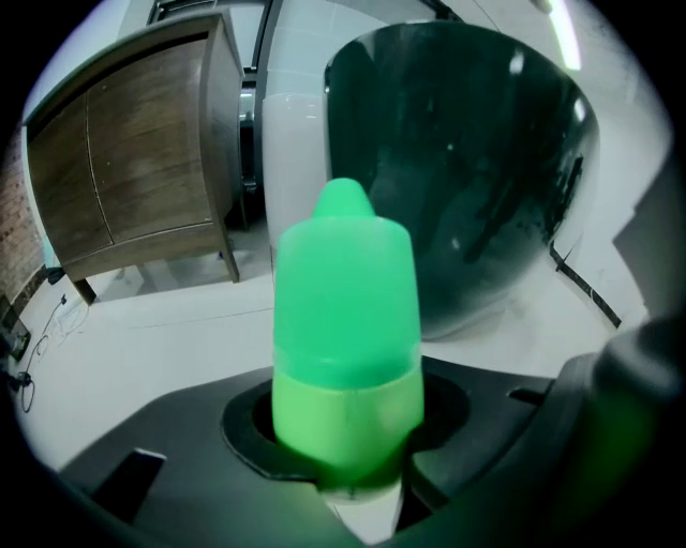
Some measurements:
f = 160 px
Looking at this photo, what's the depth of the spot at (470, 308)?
25.3cm
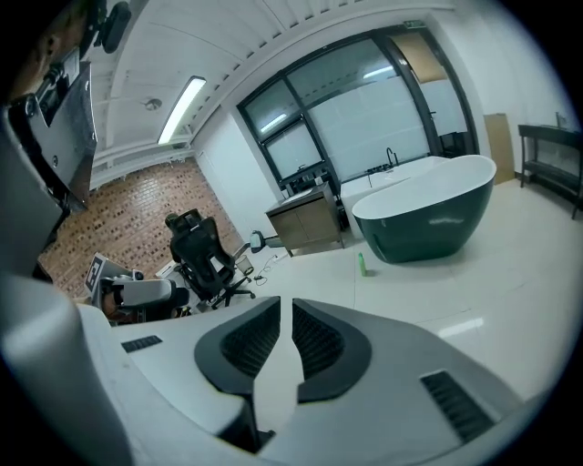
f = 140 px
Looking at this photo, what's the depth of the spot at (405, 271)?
88.4cm
